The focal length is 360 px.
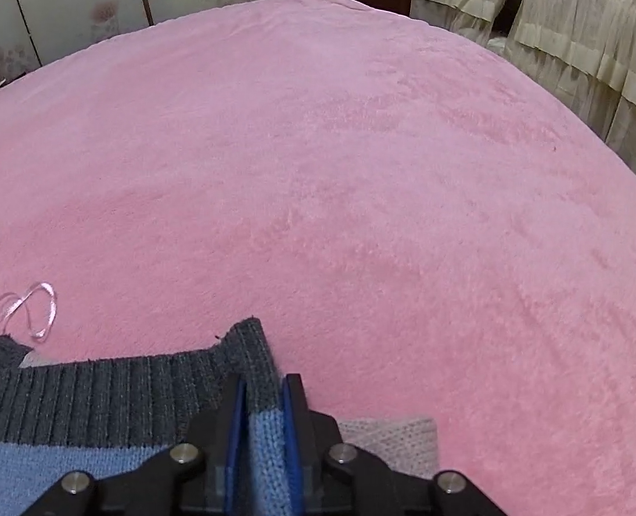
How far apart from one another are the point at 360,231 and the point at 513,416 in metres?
0.110

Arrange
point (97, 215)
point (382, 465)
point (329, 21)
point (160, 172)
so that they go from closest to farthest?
point (382, 465), point (97, 215), point (160, 172), point (329, 21)

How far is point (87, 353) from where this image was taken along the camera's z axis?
5.24 inches

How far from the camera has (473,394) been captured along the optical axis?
4.68 inches

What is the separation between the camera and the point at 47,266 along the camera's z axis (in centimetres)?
17.4

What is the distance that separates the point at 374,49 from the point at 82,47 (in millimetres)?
1915

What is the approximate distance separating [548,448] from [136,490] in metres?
0.138

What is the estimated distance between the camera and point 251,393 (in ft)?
0.350

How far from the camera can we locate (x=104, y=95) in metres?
0.403

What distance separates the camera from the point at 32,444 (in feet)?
0.303

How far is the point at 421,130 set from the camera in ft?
0.807

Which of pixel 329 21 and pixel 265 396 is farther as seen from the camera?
pixel 329 21

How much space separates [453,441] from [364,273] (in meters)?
0.081

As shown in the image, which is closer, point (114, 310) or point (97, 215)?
point (114, 310)

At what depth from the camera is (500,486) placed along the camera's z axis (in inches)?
3.73

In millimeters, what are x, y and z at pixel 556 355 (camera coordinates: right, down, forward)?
(107, 39, 127)

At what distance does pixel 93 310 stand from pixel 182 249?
0.184 ft

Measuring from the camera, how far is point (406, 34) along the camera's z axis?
1.483 feet

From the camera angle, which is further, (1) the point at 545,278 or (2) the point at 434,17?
(2) the point at 434,17

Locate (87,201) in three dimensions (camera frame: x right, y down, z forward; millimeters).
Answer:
(-162, -44, 215)

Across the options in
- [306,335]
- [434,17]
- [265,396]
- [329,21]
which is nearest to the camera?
[265,396]

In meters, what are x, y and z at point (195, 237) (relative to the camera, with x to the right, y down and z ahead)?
(-0.064, -0.011, 0.179)

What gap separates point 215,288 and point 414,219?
0.106 metres
